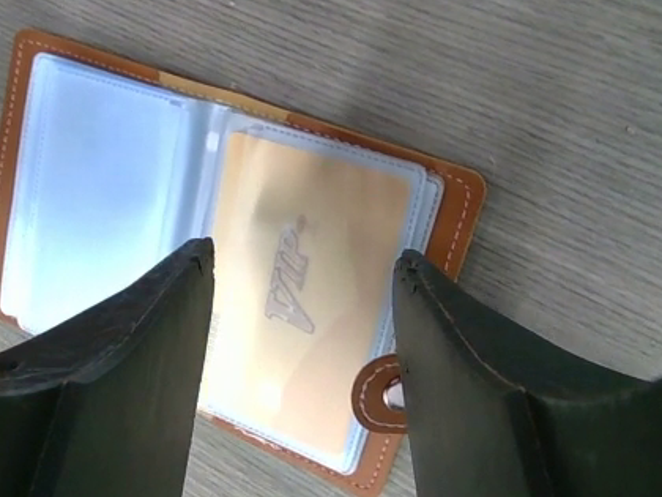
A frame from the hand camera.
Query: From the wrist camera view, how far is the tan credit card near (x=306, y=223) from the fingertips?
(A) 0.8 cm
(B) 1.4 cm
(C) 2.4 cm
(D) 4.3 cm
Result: (C) 2.4 cm
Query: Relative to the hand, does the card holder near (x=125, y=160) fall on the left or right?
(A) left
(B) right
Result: (A) left
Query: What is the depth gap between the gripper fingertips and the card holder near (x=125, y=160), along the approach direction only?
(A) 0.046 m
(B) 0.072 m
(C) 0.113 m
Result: (A) 0.046 m
